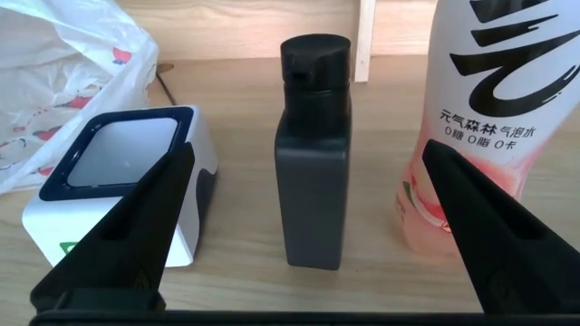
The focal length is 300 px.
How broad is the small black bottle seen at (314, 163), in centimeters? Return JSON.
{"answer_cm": 3.3}
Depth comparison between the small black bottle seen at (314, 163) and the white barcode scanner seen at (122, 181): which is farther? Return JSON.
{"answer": "white barcode scanner"}
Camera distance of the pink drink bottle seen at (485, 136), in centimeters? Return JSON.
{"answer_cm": 12.8}
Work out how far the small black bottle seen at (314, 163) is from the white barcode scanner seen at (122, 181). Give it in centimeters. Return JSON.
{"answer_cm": 13.4}
